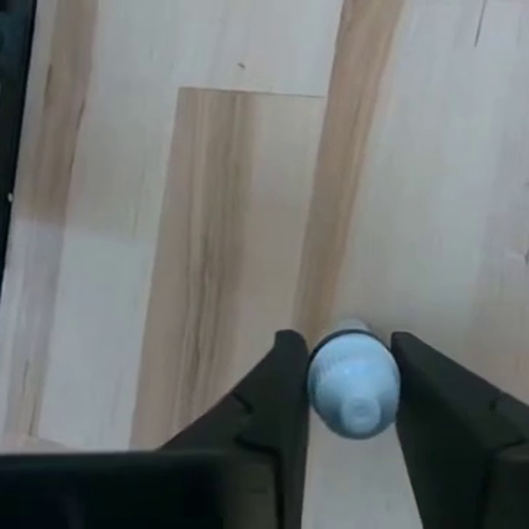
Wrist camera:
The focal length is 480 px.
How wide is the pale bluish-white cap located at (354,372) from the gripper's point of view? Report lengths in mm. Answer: 19 mm
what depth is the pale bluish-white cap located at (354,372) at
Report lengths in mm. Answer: 85 mm
